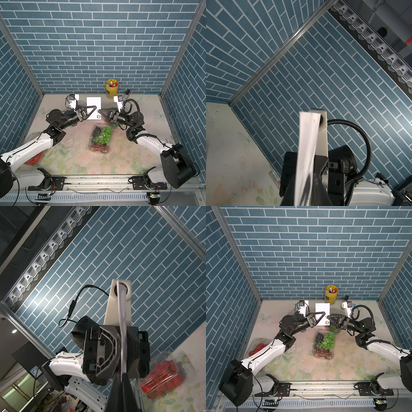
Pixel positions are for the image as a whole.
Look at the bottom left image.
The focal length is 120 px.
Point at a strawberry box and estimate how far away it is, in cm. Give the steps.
Pixel: (162, 374)
Edges: (138, 387), (176, 365)
Apparent span = √((176 - 138)² + (387 - 365)²) = 44 px
True span ≈ 20.2 cm
Depth = focal length · true span / apparent span = 120 · 20.2 / 44 = 55.1 cm
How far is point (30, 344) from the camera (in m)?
0.79
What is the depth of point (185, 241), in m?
0.66
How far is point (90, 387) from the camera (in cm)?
44.3
